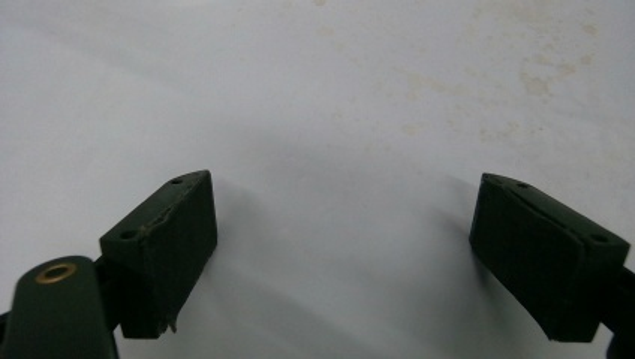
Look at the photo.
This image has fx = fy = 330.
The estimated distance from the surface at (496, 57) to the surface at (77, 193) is 17.4 centimeters.
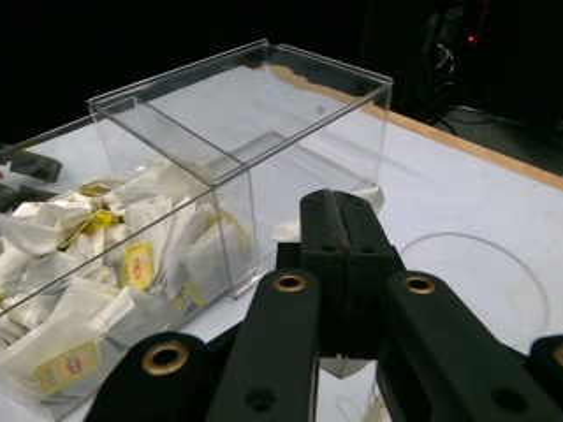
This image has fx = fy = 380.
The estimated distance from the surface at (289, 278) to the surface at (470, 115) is 204.0 centimeters.
